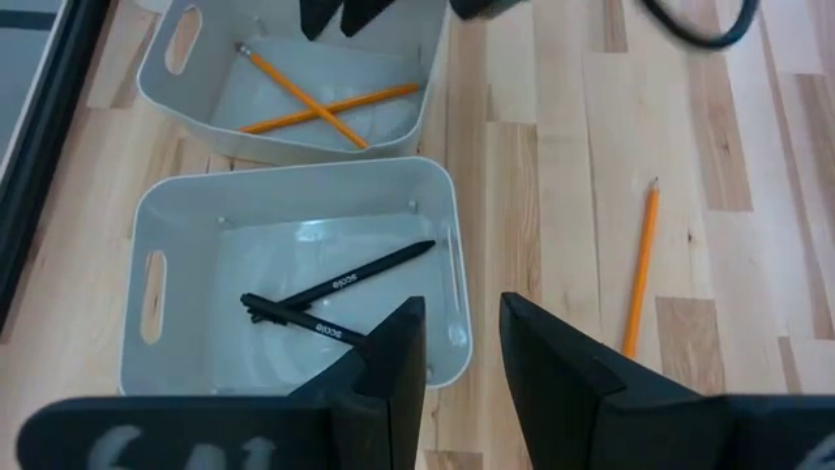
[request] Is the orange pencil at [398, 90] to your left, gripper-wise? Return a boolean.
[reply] true
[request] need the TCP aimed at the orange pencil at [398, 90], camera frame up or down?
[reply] up
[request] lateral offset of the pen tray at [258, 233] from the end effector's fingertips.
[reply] left 13.9 centimeters
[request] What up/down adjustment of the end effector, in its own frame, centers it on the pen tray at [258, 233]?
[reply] down 5.3 centimeters
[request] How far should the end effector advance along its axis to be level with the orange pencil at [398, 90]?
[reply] 29.0 centimeters
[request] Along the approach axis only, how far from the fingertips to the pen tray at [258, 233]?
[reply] 21.7 centimeters
